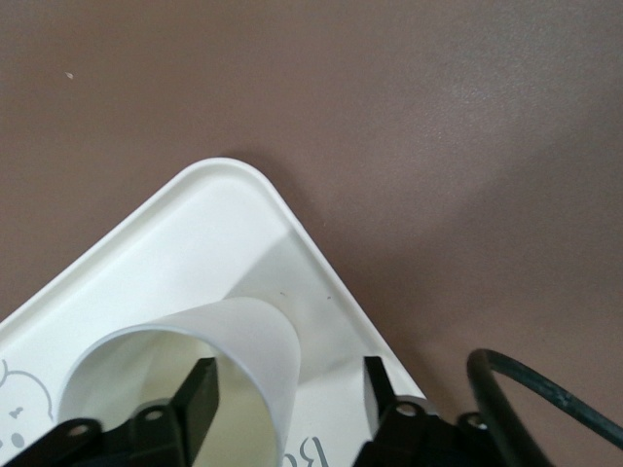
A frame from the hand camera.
Camera-to-point at <311, 135> range? In inches, please. Leave out the unit.
7.3

Could you estimate how far the point at <388, 315> is from the camera? In inches, please. Leave out the unit.
7.3

please estimate depth for the point at <186, 47>
In inches, please. Leave out the unit.
7.6

Can you tell how far the point at <540, 433> is from the camera? In inches, please. Leave out the unit.
7.0

Range to the point at <121, 17>? In inches, please. Leave out the unit.
7.8

